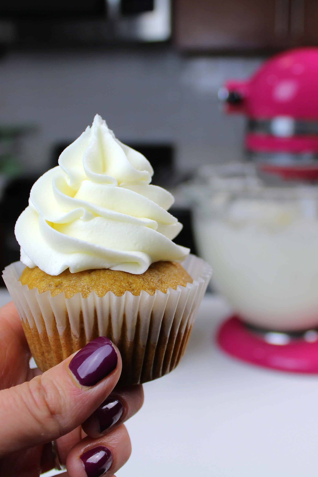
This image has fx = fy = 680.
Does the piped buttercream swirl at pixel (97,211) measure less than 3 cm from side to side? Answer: no
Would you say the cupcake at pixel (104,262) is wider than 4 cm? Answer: yes
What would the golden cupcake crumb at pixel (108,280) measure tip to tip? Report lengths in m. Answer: 0.054
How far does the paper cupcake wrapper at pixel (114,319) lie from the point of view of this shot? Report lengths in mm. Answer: 211
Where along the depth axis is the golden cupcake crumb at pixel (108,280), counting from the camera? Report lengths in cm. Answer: 21.5
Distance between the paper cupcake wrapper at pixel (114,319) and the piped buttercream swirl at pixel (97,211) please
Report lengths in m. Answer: 0.036
